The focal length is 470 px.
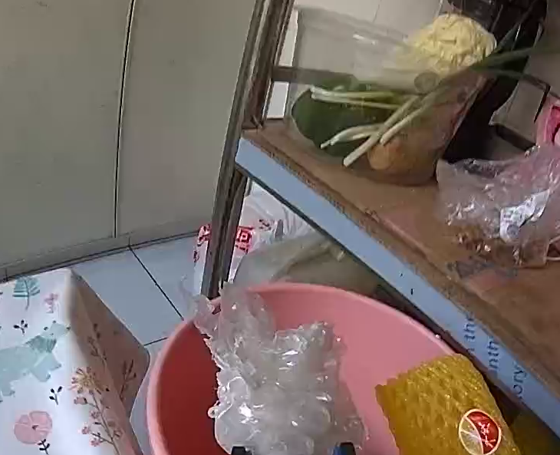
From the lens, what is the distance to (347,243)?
0.456 meters

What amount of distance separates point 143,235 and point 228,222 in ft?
1.907

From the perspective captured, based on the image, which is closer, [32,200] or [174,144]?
[32,200]

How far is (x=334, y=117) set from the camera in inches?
18.87

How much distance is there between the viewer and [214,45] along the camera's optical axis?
982mm

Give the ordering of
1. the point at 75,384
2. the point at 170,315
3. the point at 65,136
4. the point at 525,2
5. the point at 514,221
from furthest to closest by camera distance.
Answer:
the point at 170,315
the point at 65,136
the point at 525,2
the point at 514,221
the point at 75,384

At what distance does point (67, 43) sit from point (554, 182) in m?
0.822

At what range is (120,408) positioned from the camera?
242 mm

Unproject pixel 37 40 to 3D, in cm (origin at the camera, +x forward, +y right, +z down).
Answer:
(74.8, -43.5, -37.1)

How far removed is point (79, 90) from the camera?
33.63 inches

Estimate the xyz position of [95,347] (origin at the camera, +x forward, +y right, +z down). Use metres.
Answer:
(0.278, -0.118, 0.072)

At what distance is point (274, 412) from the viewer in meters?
0.123

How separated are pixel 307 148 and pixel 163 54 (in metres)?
0.567

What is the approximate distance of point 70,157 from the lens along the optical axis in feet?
3.006

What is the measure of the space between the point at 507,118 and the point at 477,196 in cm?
38.5

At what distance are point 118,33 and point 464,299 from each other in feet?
2.638

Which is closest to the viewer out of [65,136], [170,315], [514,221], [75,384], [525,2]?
[75,384]

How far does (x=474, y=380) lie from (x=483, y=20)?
0.519 meters

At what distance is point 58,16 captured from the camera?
74.8cm

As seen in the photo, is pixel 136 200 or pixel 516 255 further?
pixel 136 200

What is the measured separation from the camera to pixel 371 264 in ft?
1.425

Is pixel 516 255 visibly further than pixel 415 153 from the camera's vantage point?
No

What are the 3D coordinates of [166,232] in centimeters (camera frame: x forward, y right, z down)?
(118.5, -28.8, 0.5)
